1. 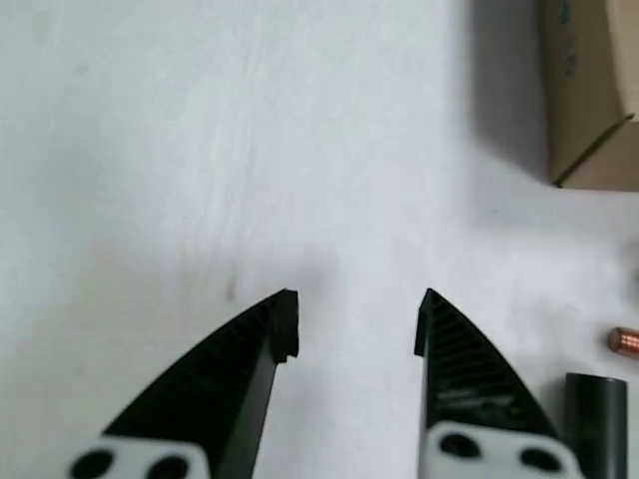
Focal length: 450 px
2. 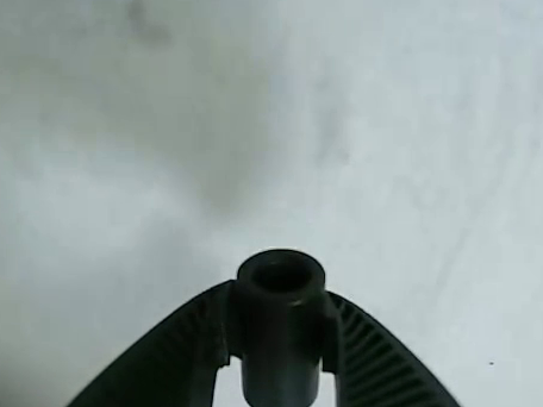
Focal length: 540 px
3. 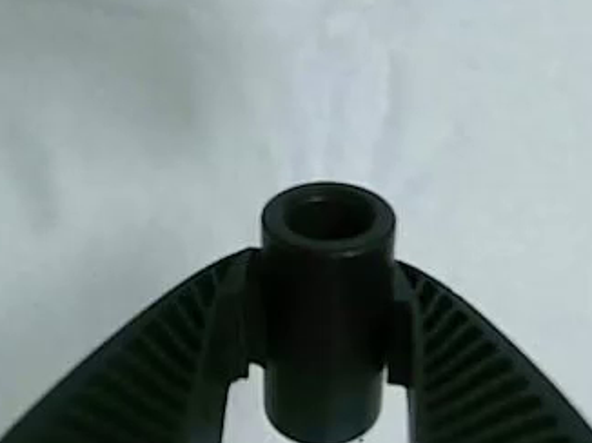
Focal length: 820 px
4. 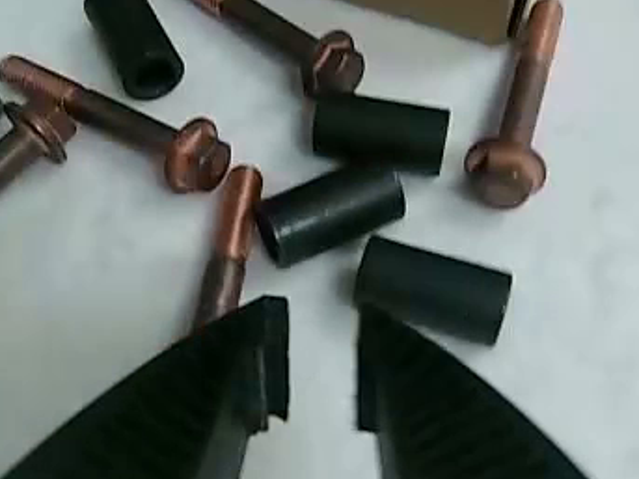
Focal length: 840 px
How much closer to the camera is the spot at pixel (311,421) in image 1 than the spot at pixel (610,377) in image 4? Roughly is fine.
0.04 metres
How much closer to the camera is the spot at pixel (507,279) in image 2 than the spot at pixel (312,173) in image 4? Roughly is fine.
0.06 metres
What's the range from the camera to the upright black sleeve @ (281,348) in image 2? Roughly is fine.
0.12 metres
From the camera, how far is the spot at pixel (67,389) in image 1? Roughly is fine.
0.17 metres
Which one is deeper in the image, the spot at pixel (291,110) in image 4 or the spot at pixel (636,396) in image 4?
the spot at pixel (291,110) in image 4
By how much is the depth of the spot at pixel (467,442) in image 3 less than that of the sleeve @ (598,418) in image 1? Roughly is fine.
0.05 metres
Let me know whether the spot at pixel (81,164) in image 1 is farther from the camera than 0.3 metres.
no
